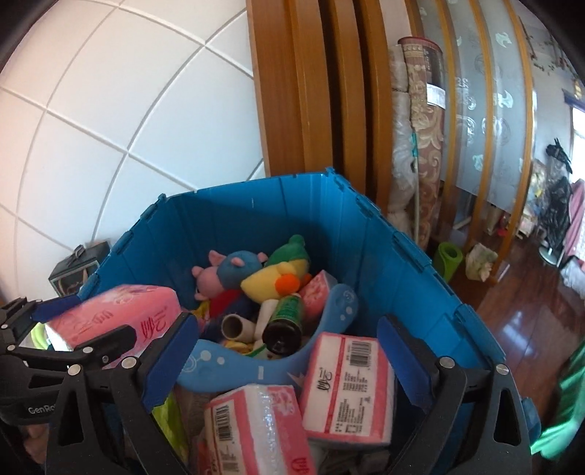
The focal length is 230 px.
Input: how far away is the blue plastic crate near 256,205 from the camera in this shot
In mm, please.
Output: roughly 495 millimeters
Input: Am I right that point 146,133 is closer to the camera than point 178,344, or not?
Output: nope
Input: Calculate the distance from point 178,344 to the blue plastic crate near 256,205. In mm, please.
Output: roughly 433 millimeters
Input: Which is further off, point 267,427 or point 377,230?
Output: point 377,230
